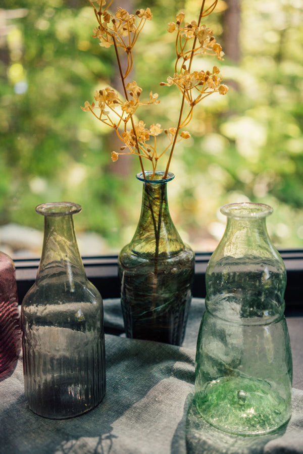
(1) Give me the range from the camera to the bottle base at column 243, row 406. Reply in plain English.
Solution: Roughly 46.9cm.
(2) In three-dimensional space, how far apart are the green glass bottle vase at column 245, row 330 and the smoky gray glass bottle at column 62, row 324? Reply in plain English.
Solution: The distance is about 12.5cm.
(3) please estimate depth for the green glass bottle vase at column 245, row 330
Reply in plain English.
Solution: Looks like 45.6cm.
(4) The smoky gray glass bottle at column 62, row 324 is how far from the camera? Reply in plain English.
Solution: It's about 46.7cm away.
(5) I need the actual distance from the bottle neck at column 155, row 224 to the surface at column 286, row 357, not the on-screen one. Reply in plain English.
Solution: About 14.2cm apart.
